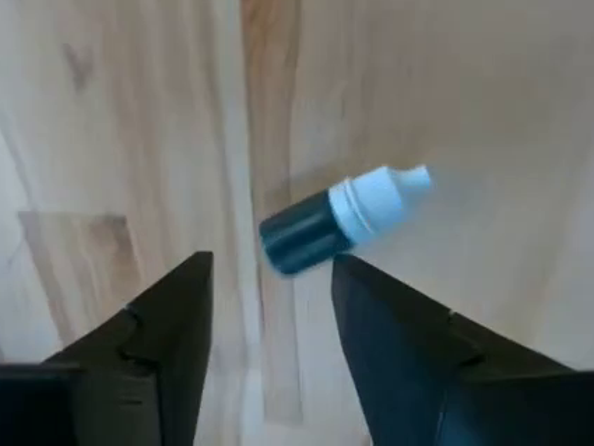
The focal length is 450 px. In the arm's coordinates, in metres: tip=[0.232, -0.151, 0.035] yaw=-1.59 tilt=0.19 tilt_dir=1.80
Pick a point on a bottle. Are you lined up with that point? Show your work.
Bottle: pixel (352, 213)
Spot straight below the gripper: (290, 231)
Gap right in the image: about 0.017 m
Gap up in the image: about 0.006 m
Image right, in the arm's axes = (cos(yaw), sin(yaw)) = (cos(-1.59), sin(-1.59)) = (-0.019, -1.000)
Image up, in the arm's axes = (-sin(yaw), cos(yaw)) = (1.000, -0.019)
Move = gap right * image right + gap up * image up = 0.017 * (-0.019, -1.000) + 0.006 * (1.000, -0.019) = (0.006, -0.017) m
New position = tip + move = (0.232, -0.151) + (0.006, -0.017) = (0.238, -0.168) m
Distance to move = sqrt(0.006^2 + (-0.017)^2) = 0.018 m
Lined up (within 0.02 m)? 0.018 < 0.02, so yes
